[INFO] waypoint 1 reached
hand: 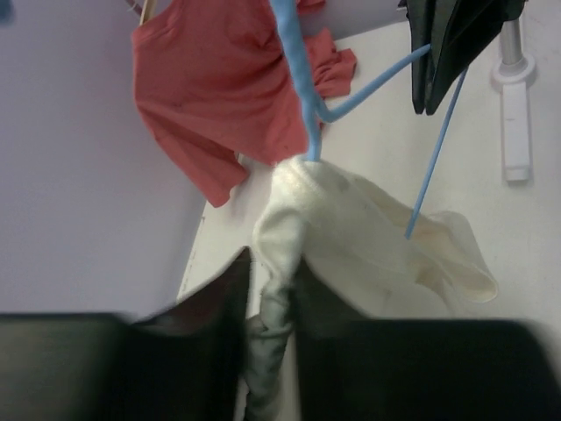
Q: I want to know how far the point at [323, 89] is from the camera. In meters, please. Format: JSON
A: {"estimate_m": 0.699}
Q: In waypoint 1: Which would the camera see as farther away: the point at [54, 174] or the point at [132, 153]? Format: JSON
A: {"estimate": "point at [132, 153]"}
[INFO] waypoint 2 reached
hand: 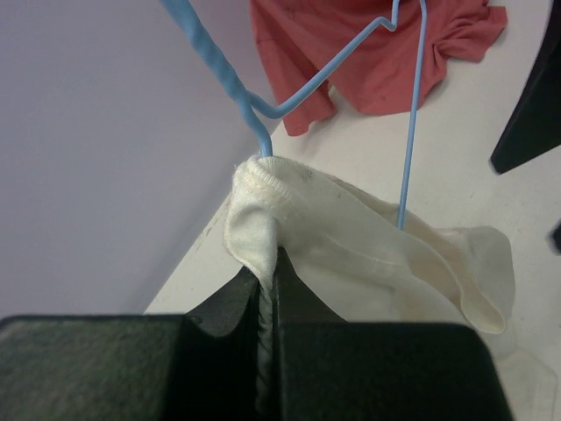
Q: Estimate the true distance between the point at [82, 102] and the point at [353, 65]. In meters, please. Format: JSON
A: {"estimate_m": 0.467}
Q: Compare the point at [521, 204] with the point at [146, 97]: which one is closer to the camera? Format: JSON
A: {"estimate": "point at [521, 204]"}
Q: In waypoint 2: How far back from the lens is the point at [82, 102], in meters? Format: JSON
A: {"estimate_m": 0.516}
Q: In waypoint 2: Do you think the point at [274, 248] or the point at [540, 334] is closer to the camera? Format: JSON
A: {"estimate": "point at [274, 248]"}
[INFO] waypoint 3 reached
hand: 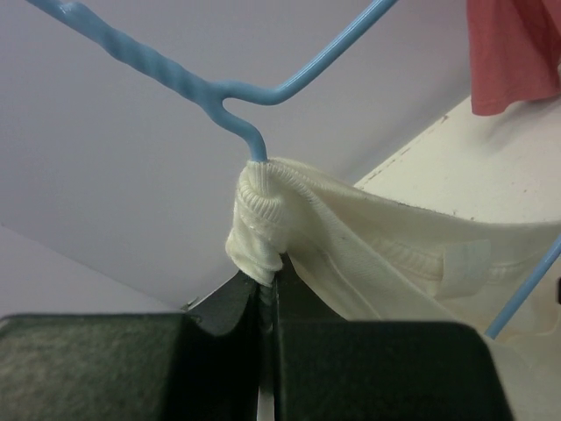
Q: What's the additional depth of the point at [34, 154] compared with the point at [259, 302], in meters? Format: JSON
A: {"estimate_m": 0.434}
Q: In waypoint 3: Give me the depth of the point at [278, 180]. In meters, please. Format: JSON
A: {"estimate_m": 0.107}
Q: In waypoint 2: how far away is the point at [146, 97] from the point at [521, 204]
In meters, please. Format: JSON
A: {"estimate_m": 0.600}
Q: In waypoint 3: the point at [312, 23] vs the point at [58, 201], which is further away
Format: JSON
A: {"estimate": "point at [58, 201]"}
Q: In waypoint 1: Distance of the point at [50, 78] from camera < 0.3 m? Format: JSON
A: {"estimate": false}
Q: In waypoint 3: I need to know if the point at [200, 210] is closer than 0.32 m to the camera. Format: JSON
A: {"estimate": false}
